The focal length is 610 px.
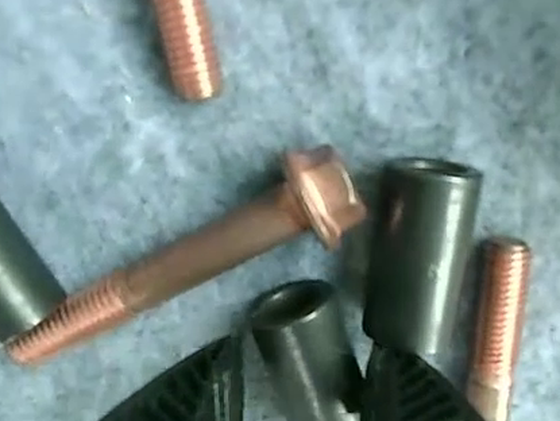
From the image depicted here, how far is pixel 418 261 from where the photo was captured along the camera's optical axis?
107 millimetres

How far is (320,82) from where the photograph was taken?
0.371 ft

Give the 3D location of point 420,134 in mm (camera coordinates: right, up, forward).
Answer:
(27, 15, 117)

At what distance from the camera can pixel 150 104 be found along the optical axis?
0.11 m

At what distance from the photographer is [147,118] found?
11.4 cm

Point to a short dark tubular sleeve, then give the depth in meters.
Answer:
(312, 369), 0.113 meters

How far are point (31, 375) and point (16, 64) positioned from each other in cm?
6.3

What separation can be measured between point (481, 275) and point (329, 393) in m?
0.04

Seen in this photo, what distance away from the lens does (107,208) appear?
4.66 inches

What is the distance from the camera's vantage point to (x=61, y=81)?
112 millimetres

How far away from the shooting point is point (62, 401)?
0.424 ft

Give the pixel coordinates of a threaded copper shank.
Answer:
(494, 328)

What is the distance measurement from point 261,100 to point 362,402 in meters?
0.06

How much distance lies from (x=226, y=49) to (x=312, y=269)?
4.6 centimetres

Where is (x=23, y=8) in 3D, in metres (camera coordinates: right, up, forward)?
(-0.044, 0.035, 0.108)

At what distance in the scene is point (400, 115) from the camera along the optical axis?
4.54 inches
